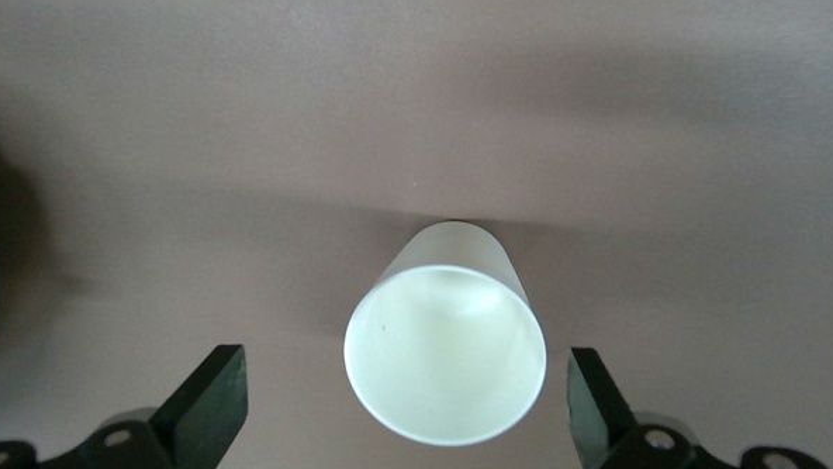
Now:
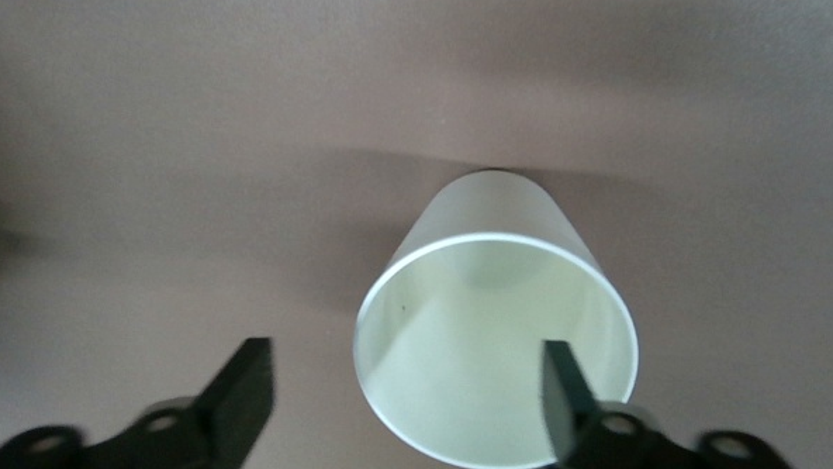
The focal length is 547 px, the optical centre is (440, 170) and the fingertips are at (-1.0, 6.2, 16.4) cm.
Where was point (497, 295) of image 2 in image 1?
[455, 321]
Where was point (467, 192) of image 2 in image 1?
[434, 236]
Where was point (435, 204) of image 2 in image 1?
[408, 247]
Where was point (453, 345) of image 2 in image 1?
[423, 358]
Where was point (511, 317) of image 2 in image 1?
[468, 337]
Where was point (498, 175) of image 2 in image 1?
[458, 224]
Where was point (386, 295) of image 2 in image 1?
[369, 315]
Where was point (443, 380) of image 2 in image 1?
[415, 383]
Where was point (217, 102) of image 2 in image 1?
[229, 160]
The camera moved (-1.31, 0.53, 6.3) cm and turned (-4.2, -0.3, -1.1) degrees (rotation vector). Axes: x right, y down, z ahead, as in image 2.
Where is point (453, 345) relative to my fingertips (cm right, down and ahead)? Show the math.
In image 1: (423, 358)
Lens distortion: small
With the camera's turn undone = (423, 358) rotated by (4.2, 0.3, 1.1) degrees = (423, 314)
Parallax in y = 314 − 345 = -31 px
Pixels from centre = 314 − 170 = 144 px
Depth = (focal length × move down − pixels from centre × move ahead) ÷ parallax = (547 × 0.53 − 144 × 6.3) ÷ (-31) = (289.91 − 907.2) ÷ (-31) = -617.29 ÷ (-31) = 19.9 cm
Right of the camera = (x − centre x) × depth ÷ focal length = (453 − 440) × 19.9 ÷ 547 = 0.5 cm
Down from the camera = (y − centre y) × depth ÷ focal length = (345 − 170) × 19.9 ÷ 547 = 6.4 cm
From the fingertips = (right, down, depth) − fingertips = (0.5, 6.4, 19.9) − (-1.0, 6.2, 16.4) = (1.5, 0.2, 3.5) cm
Would closing now pinch that exact spot? no
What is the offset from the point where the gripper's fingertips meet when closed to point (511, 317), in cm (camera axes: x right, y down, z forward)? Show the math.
In image 1: (468, 337)
Lens distortion: small
With the camera's turn undone = (468, 337) rotated by (4.2, 0.3, 1.1) degrees = (468, 295)
Parallax in x = 468 − 511 = -43 px
Pixels from centre = 468 − 440 = 28 px
Depth = (focal length × move right − pixels from centre × move ahead) ÷ parallax = (547 × (-1.31) − 28 × 6.3) ÷ (-43) = (-716.57 − 176.4) ÷ (-43) = -892.97 ÷ (-43) = 20.8 cm
Right of the camera = (x − centre x) × depth ÷ focal length = (511 − 440) × 20.8 ÷ 547 = 2.7 cm
Down from the camera = (y − centre y) × depth ÷ focal length = (317 − 170) × 20.8 ÷ 547 = 5.6 cm
From the fingertips = (right, down, depth) − fingertips = (2.7, 5.6, 20.8) − (-1.0, 6.2, 16.4) = (3.7, -0.6, 4.4) cm
Would closing now pinch that exact spot? no
